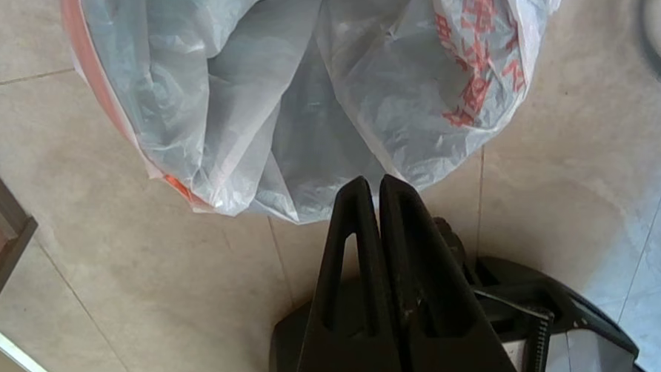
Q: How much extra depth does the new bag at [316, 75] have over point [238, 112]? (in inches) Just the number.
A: 3.2
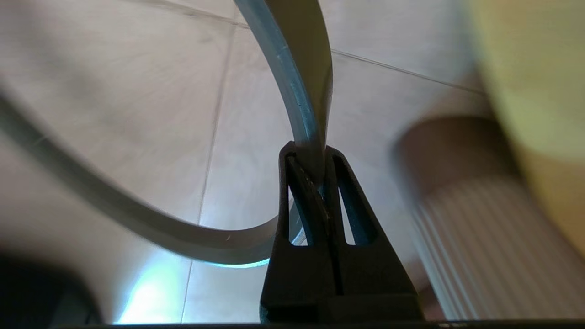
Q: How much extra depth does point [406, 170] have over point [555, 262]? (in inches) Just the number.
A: 4.6
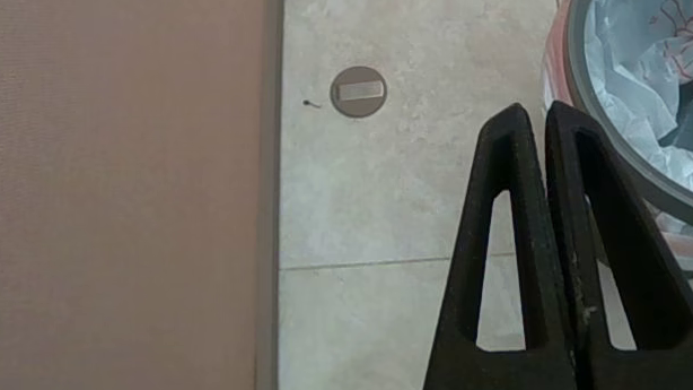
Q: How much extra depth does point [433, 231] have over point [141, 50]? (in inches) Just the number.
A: 9.7
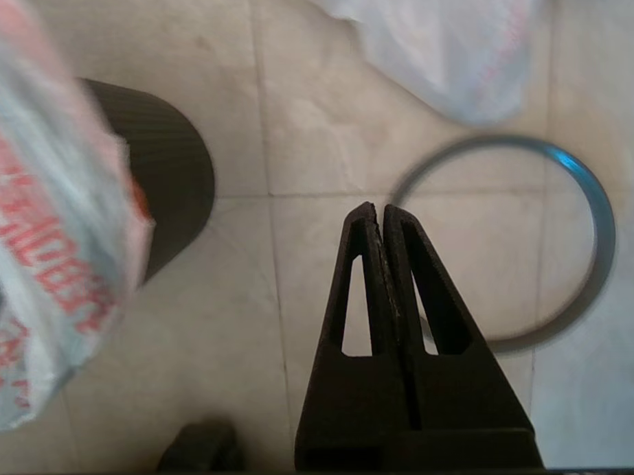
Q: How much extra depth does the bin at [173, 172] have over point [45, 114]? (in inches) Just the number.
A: 6.4
